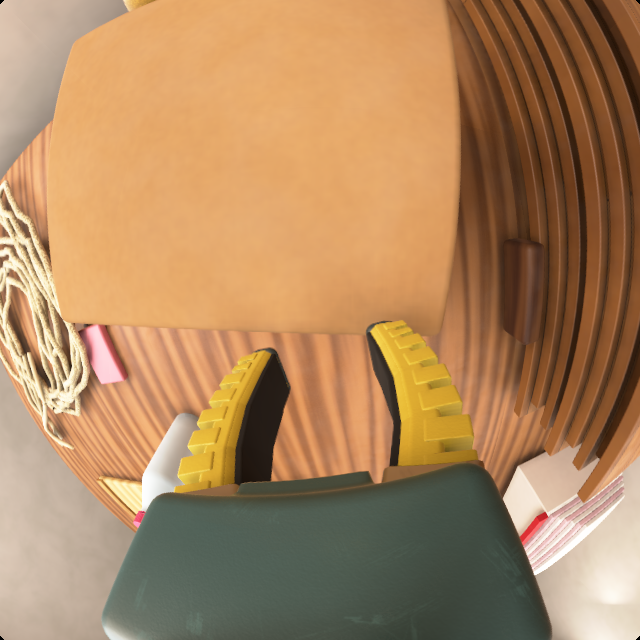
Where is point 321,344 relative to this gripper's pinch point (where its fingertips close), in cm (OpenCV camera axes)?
(-0.1, 1.4, 26.7)

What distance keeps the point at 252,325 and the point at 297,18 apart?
0.640 ft

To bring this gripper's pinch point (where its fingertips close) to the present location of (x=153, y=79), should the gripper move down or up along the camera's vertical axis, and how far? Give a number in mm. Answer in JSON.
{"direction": "up", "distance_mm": 172}

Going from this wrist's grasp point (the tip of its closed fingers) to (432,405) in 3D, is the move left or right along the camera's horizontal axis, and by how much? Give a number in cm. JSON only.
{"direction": "right", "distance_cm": 2.9}

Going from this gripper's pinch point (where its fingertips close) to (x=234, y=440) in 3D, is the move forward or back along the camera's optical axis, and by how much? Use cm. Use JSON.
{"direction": "back", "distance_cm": 5.8}

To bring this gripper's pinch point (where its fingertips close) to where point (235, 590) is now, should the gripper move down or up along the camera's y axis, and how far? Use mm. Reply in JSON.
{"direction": "down", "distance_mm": 21}

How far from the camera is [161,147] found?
0.380 ft

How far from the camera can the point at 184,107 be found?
0.108m

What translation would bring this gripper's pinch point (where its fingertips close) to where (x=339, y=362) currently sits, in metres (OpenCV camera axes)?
(0.027, 0.043, 0.279)

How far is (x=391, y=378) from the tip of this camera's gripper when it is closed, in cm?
5.2

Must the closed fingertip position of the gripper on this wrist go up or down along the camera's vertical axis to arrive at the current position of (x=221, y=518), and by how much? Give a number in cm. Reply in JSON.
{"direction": "down", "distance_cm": 1.6}

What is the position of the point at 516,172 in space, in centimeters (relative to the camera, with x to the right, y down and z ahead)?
(31.1, -23.3, 30.5)

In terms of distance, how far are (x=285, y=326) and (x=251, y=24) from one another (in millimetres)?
193

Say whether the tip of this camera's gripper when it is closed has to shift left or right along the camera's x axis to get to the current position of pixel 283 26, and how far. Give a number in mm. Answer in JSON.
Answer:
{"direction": "left", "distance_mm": 24}

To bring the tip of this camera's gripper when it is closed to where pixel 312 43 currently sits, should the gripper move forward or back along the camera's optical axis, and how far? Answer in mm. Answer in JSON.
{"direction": "back", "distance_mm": 43}

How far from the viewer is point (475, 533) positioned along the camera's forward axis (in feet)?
0.089

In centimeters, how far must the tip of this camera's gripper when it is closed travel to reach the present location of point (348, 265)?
5.4

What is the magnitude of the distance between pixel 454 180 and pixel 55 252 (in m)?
0.281

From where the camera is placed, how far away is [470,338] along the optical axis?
0.406 metres

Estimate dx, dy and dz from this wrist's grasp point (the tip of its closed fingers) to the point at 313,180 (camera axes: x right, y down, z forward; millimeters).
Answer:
(-7, -95, -11)
